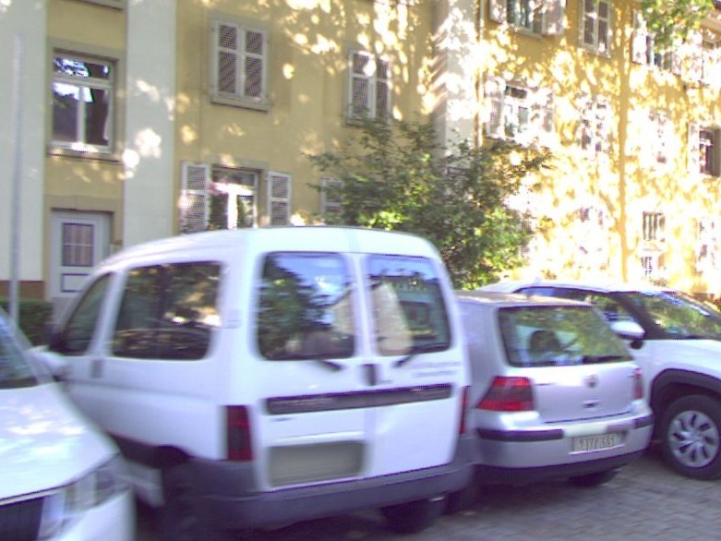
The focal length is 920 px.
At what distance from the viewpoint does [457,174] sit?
19.7 meters

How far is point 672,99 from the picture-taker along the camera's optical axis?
28157mm

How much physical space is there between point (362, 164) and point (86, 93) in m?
6.23

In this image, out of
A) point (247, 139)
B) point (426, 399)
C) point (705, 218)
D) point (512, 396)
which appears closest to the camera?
point (426, 399)

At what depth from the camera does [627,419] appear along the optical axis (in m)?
6.10

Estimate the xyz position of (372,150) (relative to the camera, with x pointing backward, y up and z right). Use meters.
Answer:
(-21.42, 2.68, 0.31)

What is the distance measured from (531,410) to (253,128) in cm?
1477

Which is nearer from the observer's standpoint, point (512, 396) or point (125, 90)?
point (512, 396)

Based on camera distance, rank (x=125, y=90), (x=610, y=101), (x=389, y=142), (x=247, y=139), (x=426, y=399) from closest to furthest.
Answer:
(x=426, y=399), (x=125, y=90), (x=247, y=139), (x=389, y=142), (x=610, y=101)

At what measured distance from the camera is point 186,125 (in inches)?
738

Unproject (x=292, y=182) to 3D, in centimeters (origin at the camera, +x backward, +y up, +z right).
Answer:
(-2024, 186, -148)

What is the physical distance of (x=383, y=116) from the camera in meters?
21.8

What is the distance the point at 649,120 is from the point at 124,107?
1651 cm

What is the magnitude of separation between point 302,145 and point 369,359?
1599 cm

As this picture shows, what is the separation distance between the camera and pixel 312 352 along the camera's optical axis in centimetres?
460

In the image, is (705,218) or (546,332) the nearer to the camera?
(546,332)

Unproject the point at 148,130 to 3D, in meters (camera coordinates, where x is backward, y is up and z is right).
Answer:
(-18.01, 2.60, -4.09)

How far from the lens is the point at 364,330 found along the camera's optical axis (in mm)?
4872

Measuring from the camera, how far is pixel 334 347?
468 cm

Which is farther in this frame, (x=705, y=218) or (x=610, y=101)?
(x=705, y=218)

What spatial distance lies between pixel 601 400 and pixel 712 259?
25278 millimetres

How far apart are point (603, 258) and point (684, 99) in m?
6.31

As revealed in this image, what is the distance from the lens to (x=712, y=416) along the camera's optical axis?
7.16 meters
